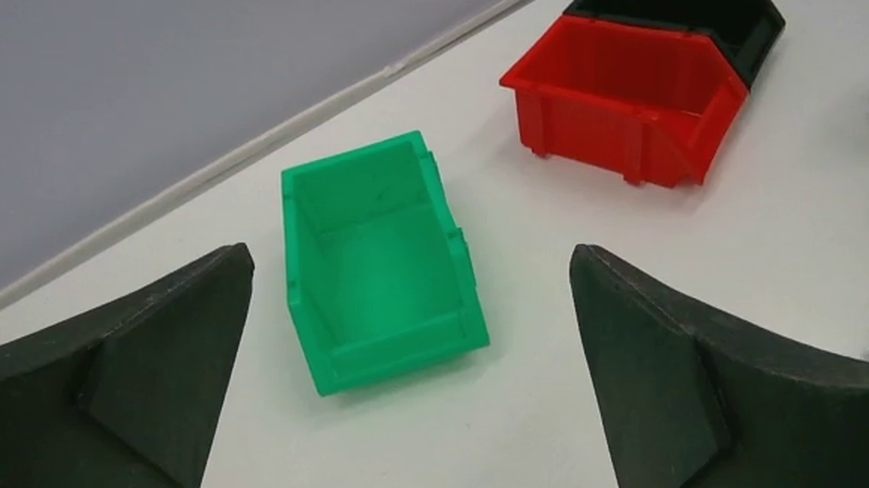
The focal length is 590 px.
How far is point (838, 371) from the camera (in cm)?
6.9
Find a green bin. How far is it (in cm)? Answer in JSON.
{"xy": [376, 258], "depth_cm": 49.0}
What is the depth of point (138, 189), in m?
0.623
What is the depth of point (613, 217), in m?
0.476
